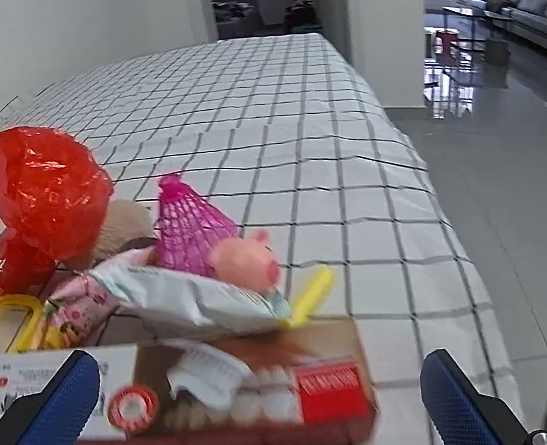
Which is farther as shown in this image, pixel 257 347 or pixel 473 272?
pixel 473 272

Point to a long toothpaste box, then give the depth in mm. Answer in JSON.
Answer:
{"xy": [245, 388], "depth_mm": 156}

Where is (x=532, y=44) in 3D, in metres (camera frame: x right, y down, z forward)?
(3.399, -2.407, 4.080)

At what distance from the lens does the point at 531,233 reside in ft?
4.416

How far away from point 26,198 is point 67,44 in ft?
4.196

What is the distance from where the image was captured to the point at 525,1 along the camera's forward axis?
169.90 inches

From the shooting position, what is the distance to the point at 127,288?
0.191m

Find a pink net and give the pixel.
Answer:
[190,229]

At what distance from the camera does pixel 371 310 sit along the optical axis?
9.14 inches

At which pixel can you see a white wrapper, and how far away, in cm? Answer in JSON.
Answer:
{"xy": [193, 297], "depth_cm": 18.6}

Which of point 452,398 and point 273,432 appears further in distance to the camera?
point 273,432

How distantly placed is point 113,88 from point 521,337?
4.176ft

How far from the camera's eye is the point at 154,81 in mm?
753

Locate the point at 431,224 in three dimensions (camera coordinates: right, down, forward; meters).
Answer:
(0.122, 0.000, 0.294)

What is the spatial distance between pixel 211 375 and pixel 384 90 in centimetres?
234.2

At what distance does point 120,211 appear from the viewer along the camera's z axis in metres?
0.285

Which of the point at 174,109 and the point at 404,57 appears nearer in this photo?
the point at 174,109

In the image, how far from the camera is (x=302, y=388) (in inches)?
6.04

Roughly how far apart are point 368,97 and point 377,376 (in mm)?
452

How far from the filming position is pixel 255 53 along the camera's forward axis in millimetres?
845
